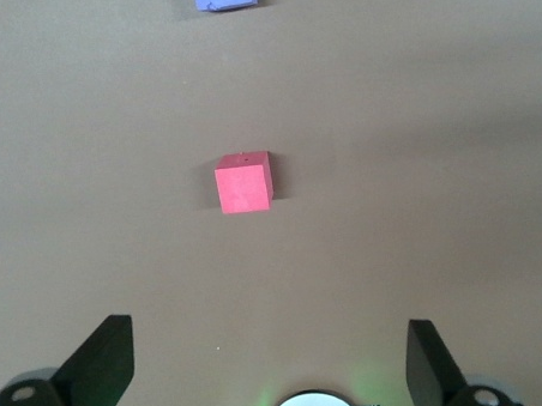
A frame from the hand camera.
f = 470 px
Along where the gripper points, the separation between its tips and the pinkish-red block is 0.404m.
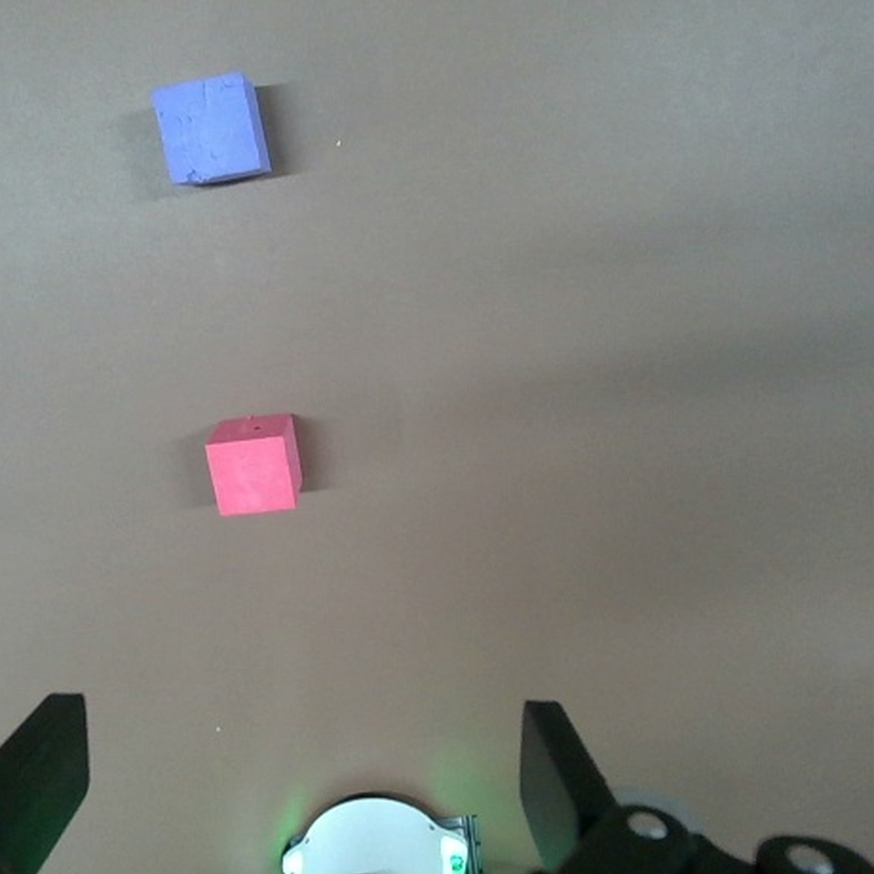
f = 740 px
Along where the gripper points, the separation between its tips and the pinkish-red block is 0.391m.
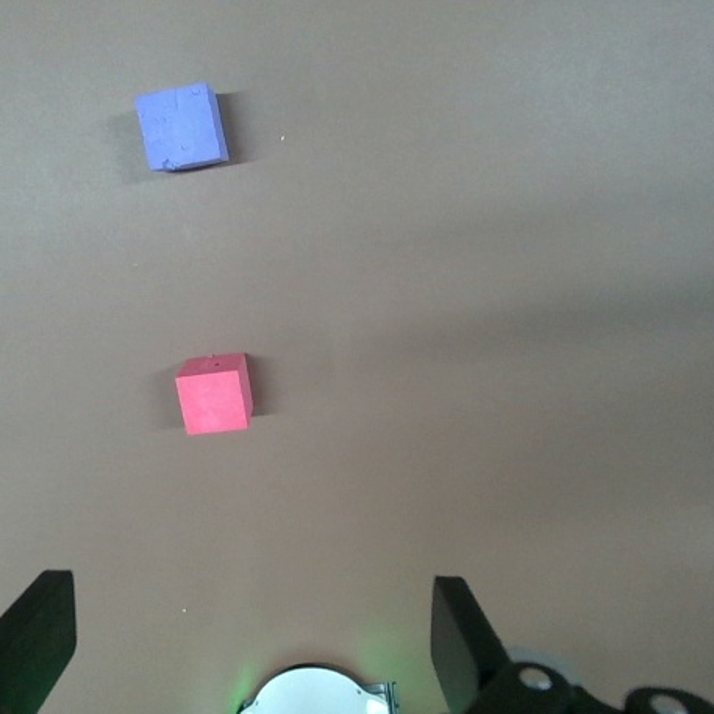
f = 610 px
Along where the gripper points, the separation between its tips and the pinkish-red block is 0.404m.
